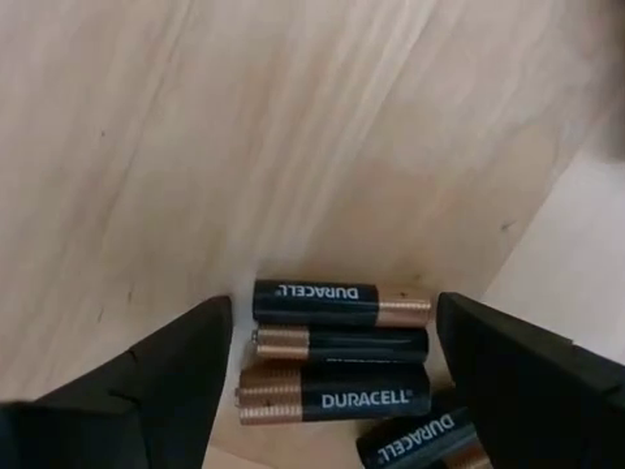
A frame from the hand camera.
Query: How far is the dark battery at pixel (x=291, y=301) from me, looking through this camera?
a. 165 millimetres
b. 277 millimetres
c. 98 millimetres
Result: c
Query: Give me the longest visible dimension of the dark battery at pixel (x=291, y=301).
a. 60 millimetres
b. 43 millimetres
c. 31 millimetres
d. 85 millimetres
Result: b
